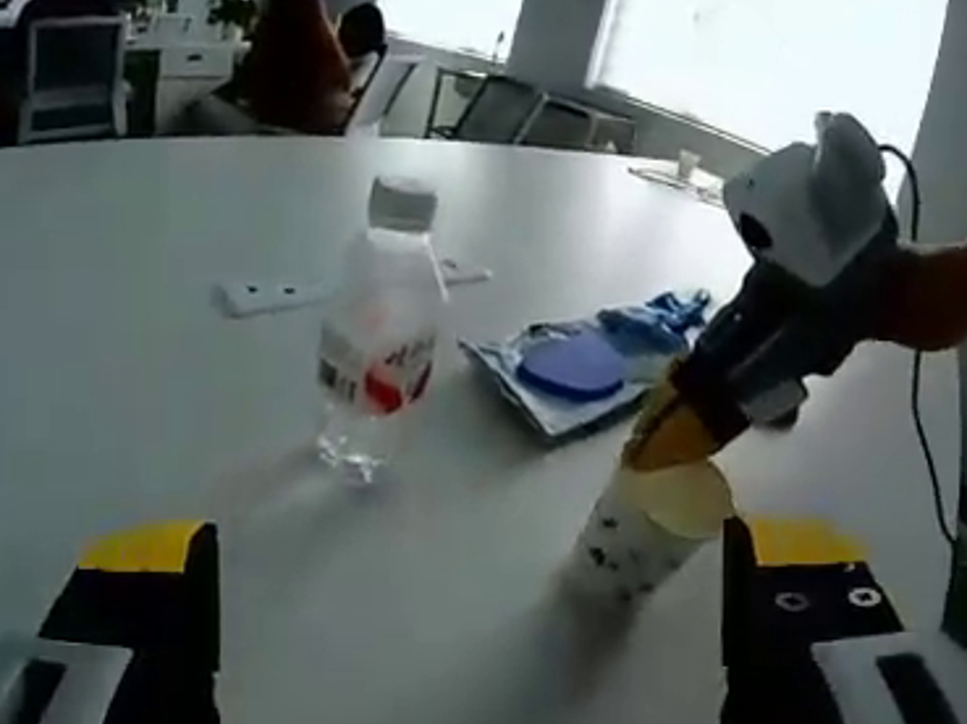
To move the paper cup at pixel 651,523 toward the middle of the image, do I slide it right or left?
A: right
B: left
B
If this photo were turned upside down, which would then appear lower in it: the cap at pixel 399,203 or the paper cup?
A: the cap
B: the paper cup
A
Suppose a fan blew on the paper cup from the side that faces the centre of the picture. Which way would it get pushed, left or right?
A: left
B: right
B
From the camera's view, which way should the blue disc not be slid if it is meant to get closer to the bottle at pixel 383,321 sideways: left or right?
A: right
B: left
A
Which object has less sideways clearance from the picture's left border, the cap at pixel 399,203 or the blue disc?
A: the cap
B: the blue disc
A
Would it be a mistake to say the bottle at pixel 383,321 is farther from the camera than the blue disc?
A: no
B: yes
B
